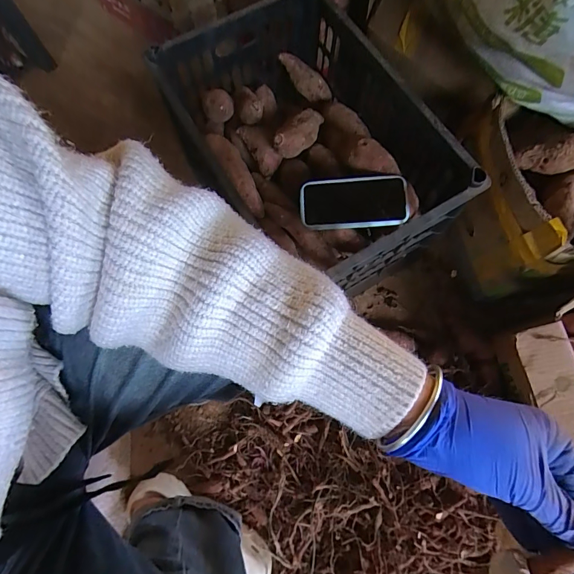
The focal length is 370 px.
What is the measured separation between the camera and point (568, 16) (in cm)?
43.4

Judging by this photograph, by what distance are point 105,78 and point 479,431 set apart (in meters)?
1.204

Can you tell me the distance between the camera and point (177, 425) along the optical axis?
0.697 meters

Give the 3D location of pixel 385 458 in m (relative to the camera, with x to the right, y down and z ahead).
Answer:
(0.169, 0.295, 0.627)

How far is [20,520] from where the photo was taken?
30.6cm

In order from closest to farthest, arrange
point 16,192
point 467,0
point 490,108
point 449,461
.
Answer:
point 16,192 → point 449,461 → point 467,0 → point 490,108

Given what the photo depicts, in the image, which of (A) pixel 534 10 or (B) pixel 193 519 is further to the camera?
(B) pixel 193 519

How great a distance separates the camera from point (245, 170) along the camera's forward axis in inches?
25.16

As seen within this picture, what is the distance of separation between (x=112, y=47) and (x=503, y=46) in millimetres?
962

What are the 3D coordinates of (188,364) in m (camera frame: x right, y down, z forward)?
(-0.067, 0.052, 0.248)

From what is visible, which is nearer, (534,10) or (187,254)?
(187,254)

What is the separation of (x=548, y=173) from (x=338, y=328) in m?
0.632

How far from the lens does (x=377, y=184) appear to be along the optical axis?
0.599 m

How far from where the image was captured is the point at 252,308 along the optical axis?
22.7 cm

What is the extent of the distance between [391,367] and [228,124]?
0.637 meters

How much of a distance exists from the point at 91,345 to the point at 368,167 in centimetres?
49.0

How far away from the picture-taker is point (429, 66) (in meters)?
0.665

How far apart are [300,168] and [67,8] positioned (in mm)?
1045

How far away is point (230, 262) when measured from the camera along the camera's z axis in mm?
225

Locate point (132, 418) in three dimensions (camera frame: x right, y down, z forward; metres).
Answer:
(-0.161, 0.137, 0.380)

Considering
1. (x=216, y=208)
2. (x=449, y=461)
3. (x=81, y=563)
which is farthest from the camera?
(x=81, y=563)

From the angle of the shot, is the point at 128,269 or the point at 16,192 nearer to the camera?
the point at 16,192

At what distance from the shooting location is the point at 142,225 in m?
0.213
